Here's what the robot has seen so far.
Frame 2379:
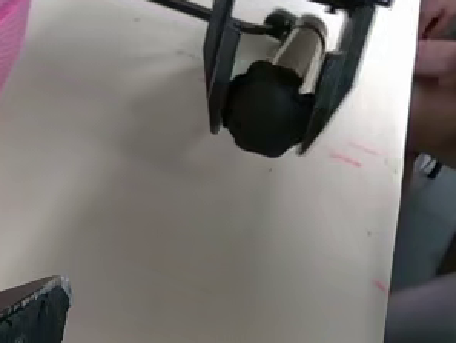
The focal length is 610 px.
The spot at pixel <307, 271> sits 29.1 cm from the camera.
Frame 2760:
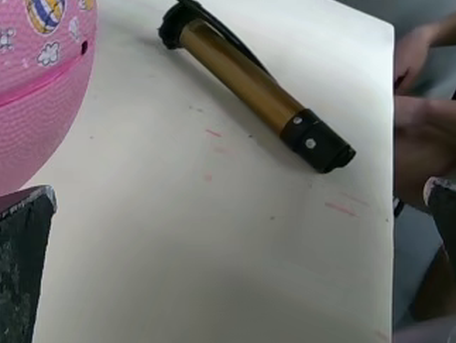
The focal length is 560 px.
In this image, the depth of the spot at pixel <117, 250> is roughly 28.2 cm.
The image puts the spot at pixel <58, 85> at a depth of 18.7 cm.
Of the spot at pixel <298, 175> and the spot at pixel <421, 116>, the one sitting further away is the spot at pixel <421, 116>.
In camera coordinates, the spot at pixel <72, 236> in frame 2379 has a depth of 27.2 cm.
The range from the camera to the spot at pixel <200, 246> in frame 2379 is 28.3 cm.
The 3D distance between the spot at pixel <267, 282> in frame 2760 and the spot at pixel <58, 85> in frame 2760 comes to 16.3 cm.
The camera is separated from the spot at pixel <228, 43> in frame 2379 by 26.9 cm.
